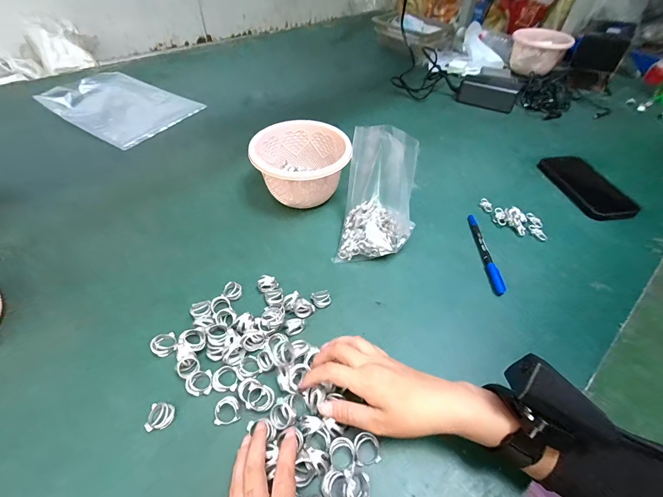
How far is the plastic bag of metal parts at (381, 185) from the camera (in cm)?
41.4
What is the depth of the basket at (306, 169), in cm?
49.6
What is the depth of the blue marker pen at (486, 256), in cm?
43.7
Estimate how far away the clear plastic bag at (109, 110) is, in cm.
68.4
